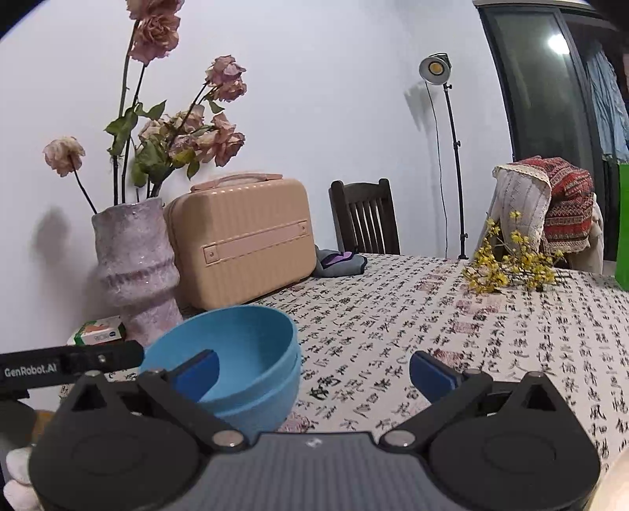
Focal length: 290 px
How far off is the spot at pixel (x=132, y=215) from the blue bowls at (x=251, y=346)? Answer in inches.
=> ~10.4 inches
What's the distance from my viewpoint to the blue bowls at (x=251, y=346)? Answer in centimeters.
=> That's 31.7 centimeters.
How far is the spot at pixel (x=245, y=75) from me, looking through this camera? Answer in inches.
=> About 27.2 inches.
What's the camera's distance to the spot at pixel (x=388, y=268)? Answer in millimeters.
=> That's 726 millimeters.
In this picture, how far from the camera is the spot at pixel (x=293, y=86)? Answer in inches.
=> 33.0 inches, roughly.
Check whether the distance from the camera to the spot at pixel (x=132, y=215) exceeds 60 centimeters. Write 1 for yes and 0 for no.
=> 0
